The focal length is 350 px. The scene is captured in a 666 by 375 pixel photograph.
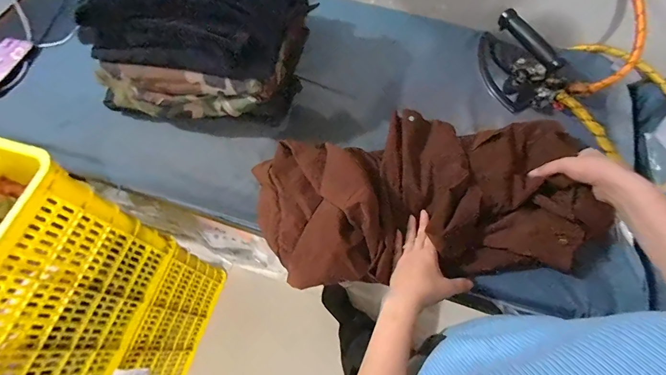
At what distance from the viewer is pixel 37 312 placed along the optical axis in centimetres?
60.5

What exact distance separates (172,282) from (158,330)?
0.479 ft

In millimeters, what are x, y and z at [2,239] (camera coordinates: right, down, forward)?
(-496, 78, 518)

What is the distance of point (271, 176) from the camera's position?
1.873 ft

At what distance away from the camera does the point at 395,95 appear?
754mm

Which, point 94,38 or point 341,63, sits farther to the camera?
point 341,63

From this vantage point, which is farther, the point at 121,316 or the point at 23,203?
the point at 121,316

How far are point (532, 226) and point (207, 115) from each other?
584 mm

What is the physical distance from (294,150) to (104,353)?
2.261 feet

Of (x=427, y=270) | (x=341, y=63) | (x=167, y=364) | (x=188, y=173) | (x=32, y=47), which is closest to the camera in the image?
(x=427, y=270)

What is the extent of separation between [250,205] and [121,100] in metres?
0.33

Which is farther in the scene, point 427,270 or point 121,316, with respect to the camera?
point 121,316

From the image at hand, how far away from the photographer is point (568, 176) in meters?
0.53

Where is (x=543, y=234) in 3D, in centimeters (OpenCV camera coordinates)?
(32.3, 7.2, 53.0)

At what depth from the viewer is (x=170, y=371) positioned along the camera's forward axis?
45.51 inches

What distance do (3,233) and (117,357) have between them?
0.48 m

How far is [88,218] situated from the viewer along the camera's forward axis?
66.4 cm

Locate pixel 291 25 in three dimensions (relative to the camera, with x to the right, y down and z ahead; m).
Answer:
(-0.080, -0.313, 0.667)

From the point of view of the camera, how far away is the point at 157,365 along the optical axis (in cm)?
104.5

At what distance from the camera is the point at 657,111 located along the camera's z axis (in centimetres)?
73.0

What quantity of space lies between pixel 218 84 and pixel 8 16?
2.662 feet

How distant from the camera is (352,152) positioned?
586mm

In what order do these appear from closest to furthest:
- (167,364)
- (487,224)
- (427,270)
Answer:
1. (427,270)
2. (487,224)
3. (167,364)
